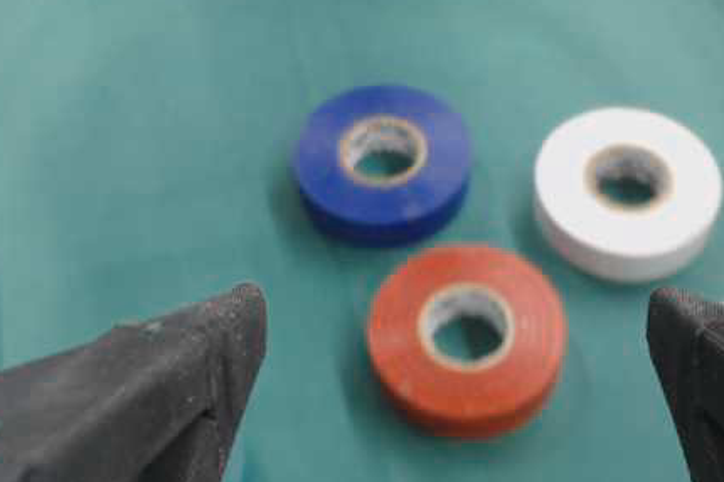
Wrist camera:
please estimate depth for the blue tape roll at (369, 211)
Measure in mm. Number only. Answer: 437
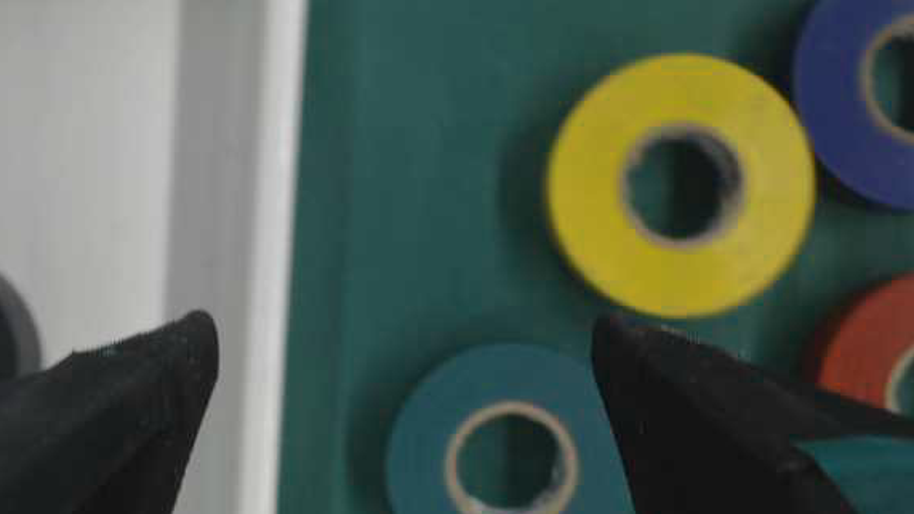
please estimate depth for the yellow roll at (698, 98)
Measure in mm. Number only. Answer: 294
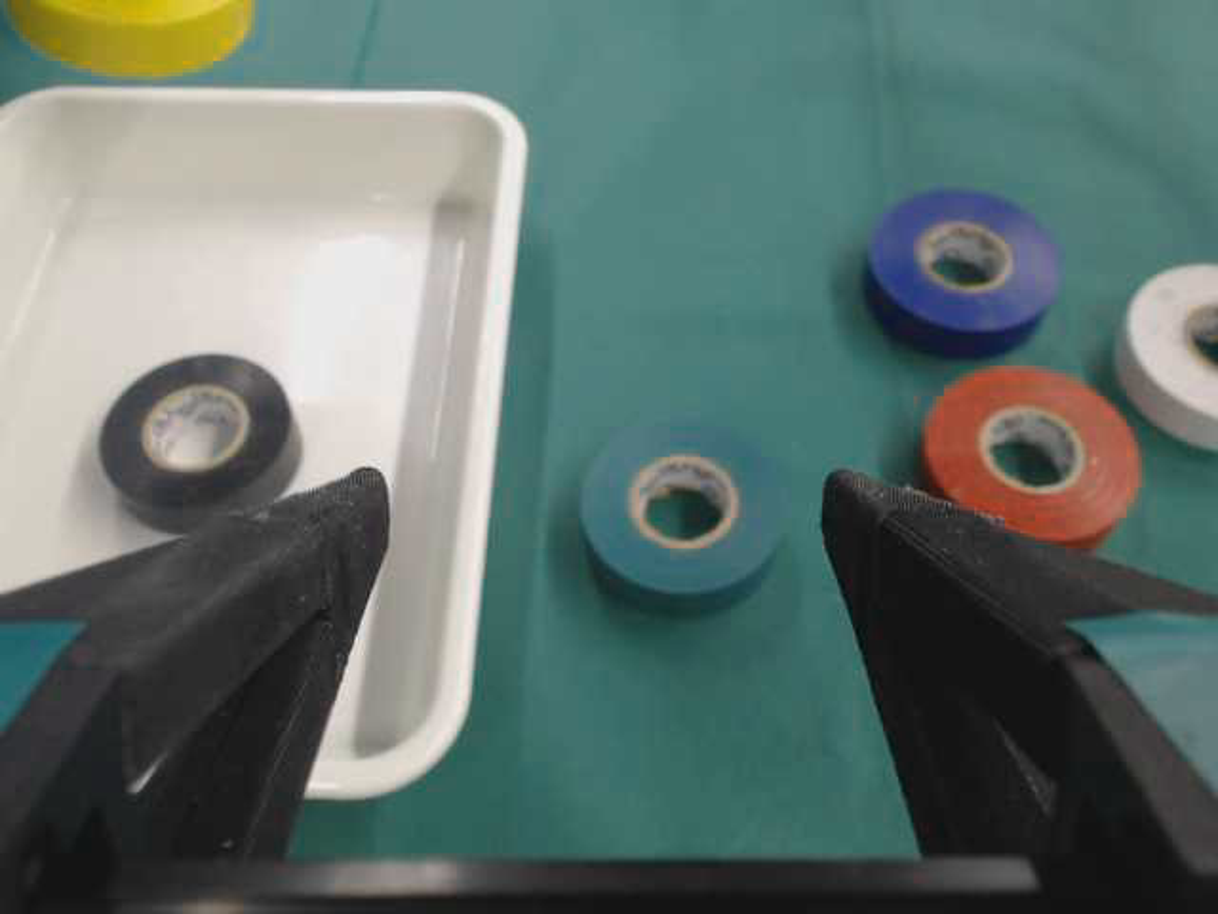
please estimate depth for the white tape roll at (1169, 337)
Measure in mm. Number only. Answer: 458
